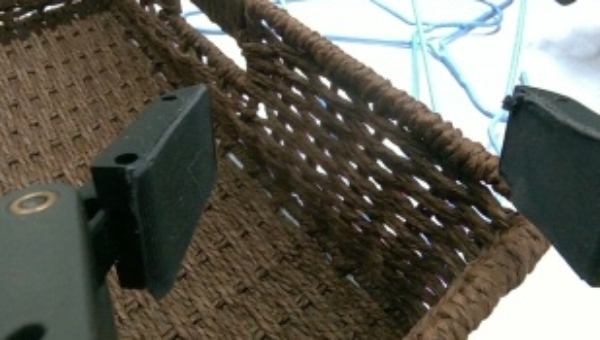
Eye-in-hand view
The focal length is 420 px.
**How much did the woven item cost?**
Can't tell from the photo.

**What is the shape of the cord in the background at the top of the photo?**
It is long and thin, with loose loops and bends.

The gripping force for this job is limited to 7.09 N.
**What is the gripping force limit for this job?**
The gripping force limit is 7.09 N.

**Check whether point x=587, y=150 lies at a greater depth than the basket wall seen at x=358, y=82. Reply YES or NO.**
NO

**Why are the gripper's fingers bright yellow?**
The gripper's fingers aren't yellow; they are black.

